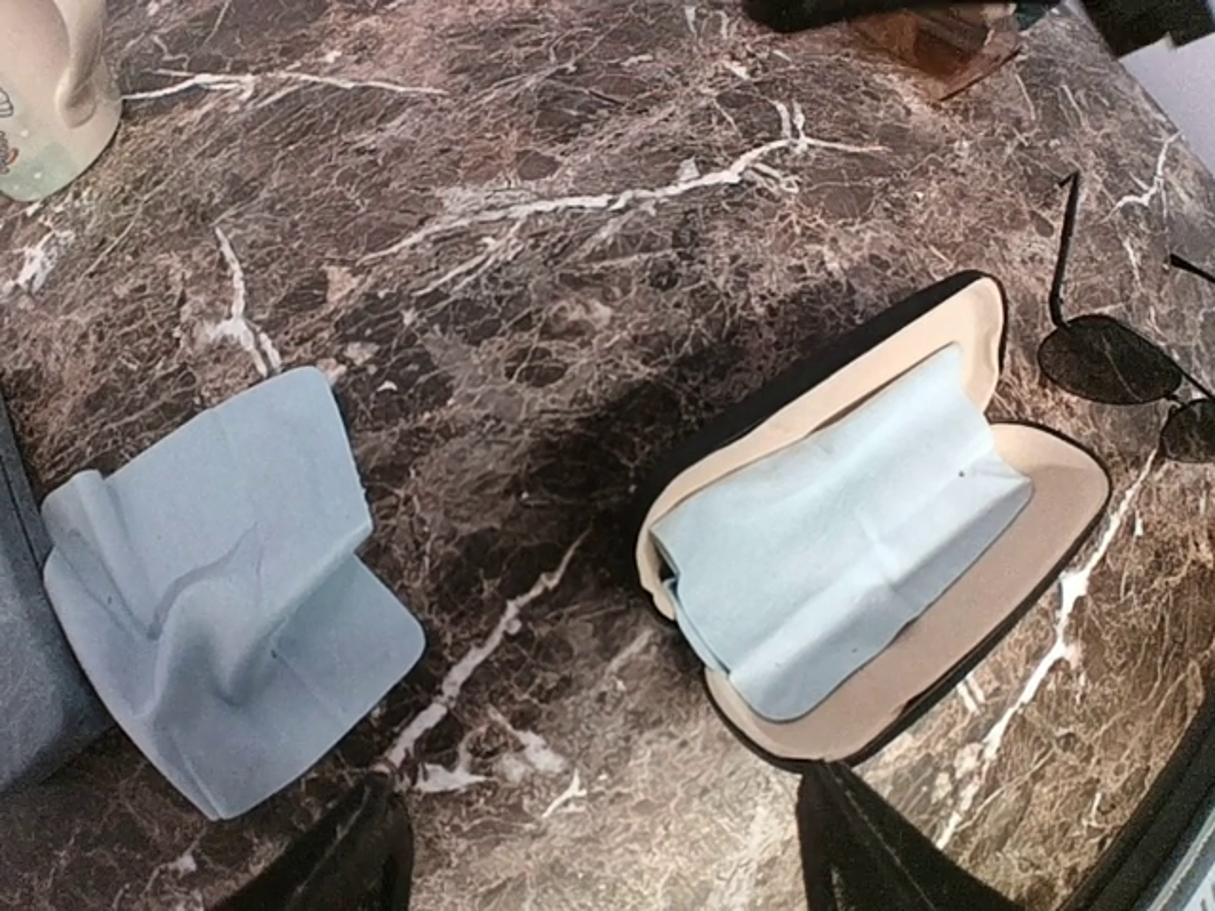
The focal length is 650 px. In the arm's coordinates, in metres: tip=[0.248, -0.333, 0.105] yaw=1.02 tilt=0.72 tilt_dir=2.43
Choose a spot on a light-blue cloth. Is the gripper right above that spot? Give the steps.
Light-blue cloth: pixel (803, 558)
Going straight down, the gripper lands at: (562, 733)
Offset right in the picture ≈ 0.072 m
Offset up in the picture ≈ 0.050 m
Picture right, in the arm's axes = (cos(yaw), sin(yaw)) = (cos(1.02), sin(1.02)) = (0.523, 0.852)
Picture up, in the arm's axes = (-sin(yaw), cos(yaw)) = (-0.852, 0.523)
Move = offset right × picture right + offset up × picture up = 0.072 × (0.523, 0.852) + 0.050 × (-0.852, 0.523) = (-0.005, 0.087) m
New position = tip + move = (0.248, -0.333) + (-0.005, 0.087) = (0.243, -0.246) m
Distance to move = √((-0.005)² + 0.087²) = 0.087 m
Lined up (within 0.02 m)? 0.087 ≥ 0.02, so no
